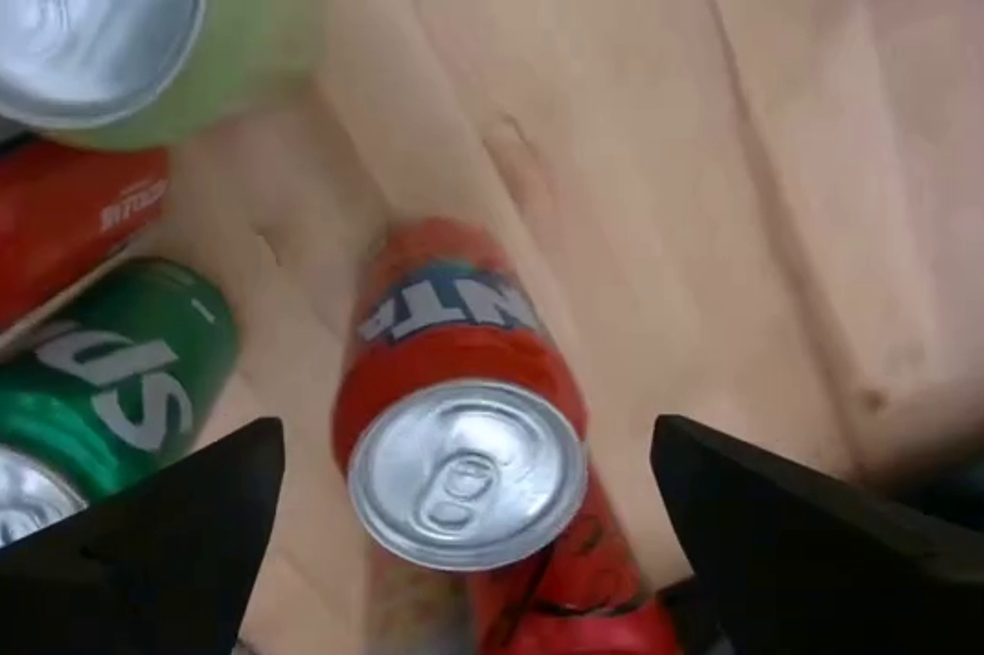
### left/right + up/down from the gripper axis to the orange Fanta can @ [466, 442]
0.1 centimeters to the left and 0.8 centimeters down.

### Give the distance from the end effector fingertips to the Sprite can @ [37, 414].
The fingertips are 10.0 centimeters from the Sprite can @ [37, 414].

### How far away along the pointing direction is the orange Fanta can @ [466, 442] from the gripper fingertips?
That'd be 1.2 centimeters.

